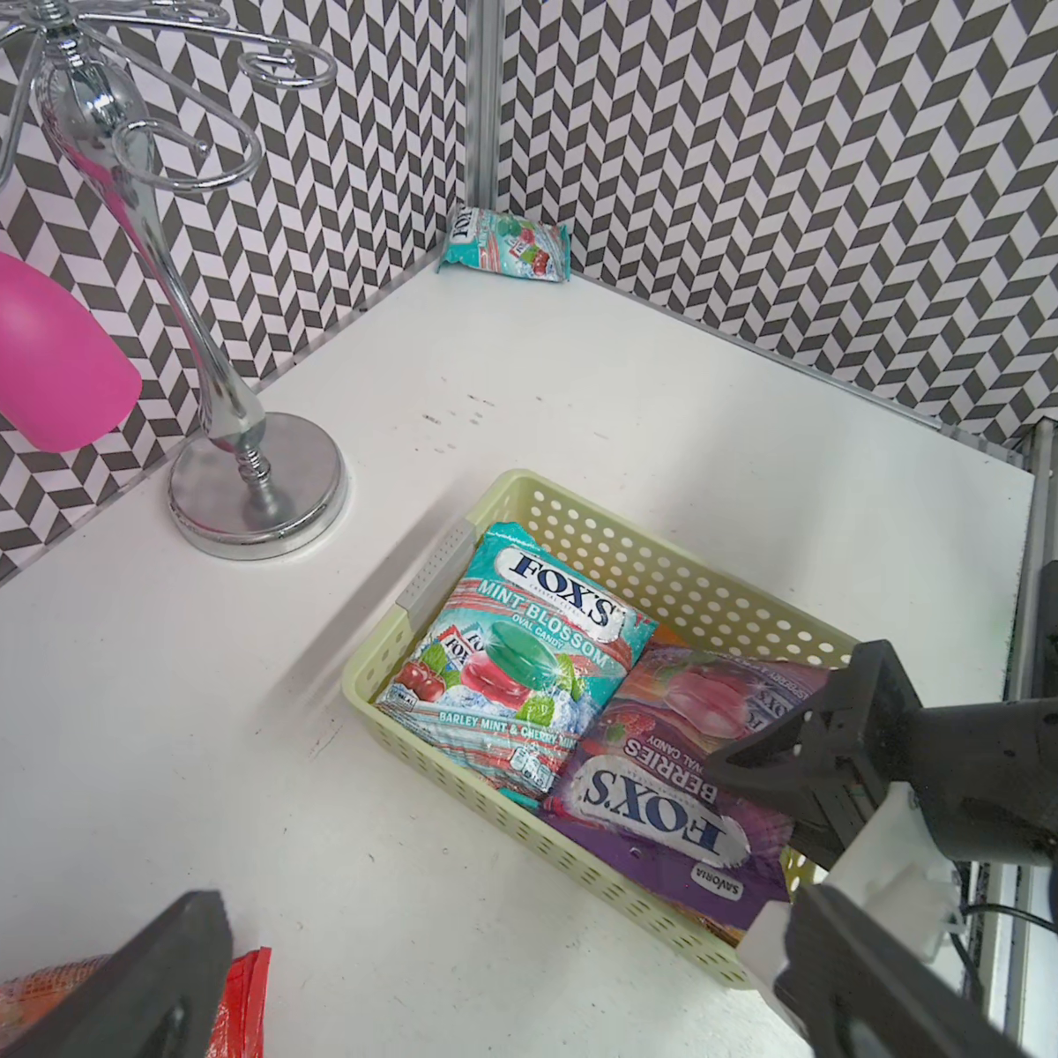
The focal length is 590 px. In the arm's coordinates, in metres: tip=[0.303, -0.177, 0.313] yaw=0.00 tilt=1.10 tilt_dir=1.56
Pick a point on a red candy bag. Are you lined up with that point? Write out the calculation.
Red candy bag: pixel (245, 1003)
Where the gripper would land if lowered vertically: (462, 993)
Error right in the image ≈ -0.110 m
Error up in the image ≈ -0.006 m
Image right, in the arm's axes = (cos(yaw), sin(yaw)) = (cos(0.00), sin(0.00)) = (1.000, 0.000)
Image up, in the arm's axes = (-sin(yaw), cos(yaw)) = (0.000, 1.000)
Move = error right * image right + error up * image up = -0.110 * (1.000, 0.000) + (-0.006) * (0.000, 1.000) = (-0.110, -0.006) m
Target = tip + move = (0.303, -0.177) + (-0.110, -0.006) = (0.193, -0.183) m
Distance to move = sqrt((-0.110)^2 + (-0.006)^2) = 0.110 m
Lined up (within 0.02 m)? 0.110 >= 0.02, so no
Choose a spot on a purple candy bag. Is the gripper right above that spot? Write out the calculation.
Purple candy bag: pixel (655, 805)
Where the gripper would land if lowered vertically: (462, 993)
Error right in the image ≈ 0.104 m
Error up in the image ≈ 0.078 m
Image right, in the arm's axes = (cos(yaw), sin(yaw)) = (cos(0.00), sin(0.00)) = (1.000, 0.000)
Image up, in the arm's axes = (-sin(yaw), cos(yaw)) = (0.000, 1.000)
Move = error right * image right + error up * image up = 0.104 * (1.000, 0.000) + 0.078 * (0.000, 1.000) = (0.104, 0.078) m
Target = tip + move = (0.303, -0.177) + (0.104, 0.078) = (0.407, -0.099) m
Distance to move = sqrt(0.104^2 + 0.078^2) = 0.130 m
Lined up (within 0.02 m)? 0.130 >= 0.02, so no
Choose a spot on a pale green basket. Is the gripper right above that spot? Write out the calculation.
Pale green basket: pixel (454, 761)
Where the gripper would land if lowered vertically: (462, 993)
Error right in the image ≈ -0.006 m
Error up in the image ≈ 0.102 m
Image right, in the arm's axes = (cos(yaw), sin(yaw)) = (cos(0.00), sin(0.00)) = (1.000, 0.000)
Image up, in the arm's axes = (-sin(yaw), cos(yaw)) = (0.000, 1.000)
Move = error right * image right + error up * image up = -0.006 * (1.000, 0.000) + 0.102 * (0.000, 1.000) = (-0.006, 0.102) m
Target = tip + move = (0.303, -0.177) + (-0.006, 0.102) = (0.297, -0.075) m
Distance to move = sqrt((-0.006)^2 + 0.102^2) = 0.102 m
Lined up (within 0.02 m)? 0.102 >= 0.02, so no
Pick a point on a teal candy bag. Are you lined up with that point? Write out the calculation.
Teal candy bag: pixel (507, 668)
Where the gripper would land if lowered vertically: (462, 993)
Error right in the image ≈ 0.026 m
Error up in the image ≈ 0.152 m
Image right, in the arm's axes = (cos(yaw), sin(yaw)) = (cos(0.00), sin(0.00)) = (1.000, 0.000)
Image up, in the arm's axes = (-sin(yaw), cos(yaw)) = (0.000, 1.000)
Move = error right * image right + error up * image up = 0.026 * (1.000, 0.000) + 0.152 * (0.000, 1.000) = (0.026, 0.152) m
Target = tip + move = (0.303, -0.177) + (0.026, 0.152) = (0.329, -0.025) m
Distance to move = sqrt(0.026^2 + 0.152^2) = 0.154 m
Lined up (within 0.02 m)? 0.154 >= 0.02, so no
